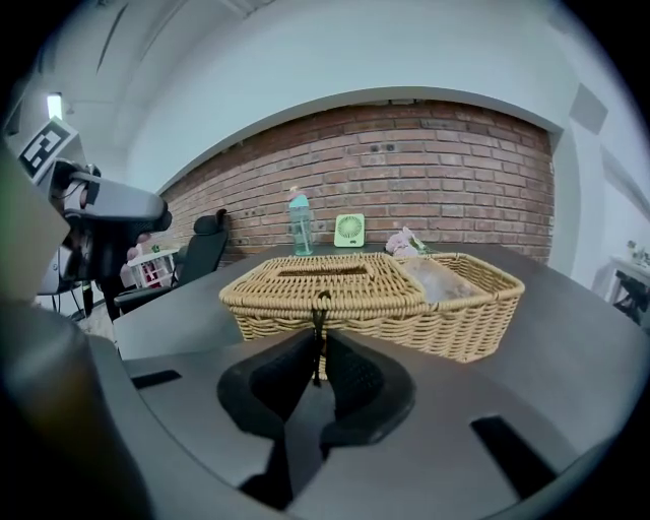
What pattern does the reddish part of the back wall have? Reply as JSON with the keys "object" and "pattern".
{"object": "back wall", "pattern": "brick"}

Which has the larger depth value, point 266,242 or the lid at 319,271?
Point 266,242

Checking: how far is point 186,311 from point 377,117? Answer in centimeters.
99.7 cm

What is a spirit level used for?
A spirit level is used to check whether a surface is perfectly horizontal or vertical.

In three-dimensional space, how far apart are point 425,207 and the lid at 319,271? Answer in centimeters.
68.6 cm

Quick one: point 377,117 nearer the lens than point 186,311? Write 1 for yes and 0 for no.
0

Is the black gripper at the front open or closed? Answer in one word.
Closed

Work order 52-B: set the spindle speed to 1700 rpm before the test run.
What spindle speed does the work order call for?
1700 rpm

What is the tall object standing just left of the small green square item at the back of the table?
It is a light blue-green see-through drink bottle.

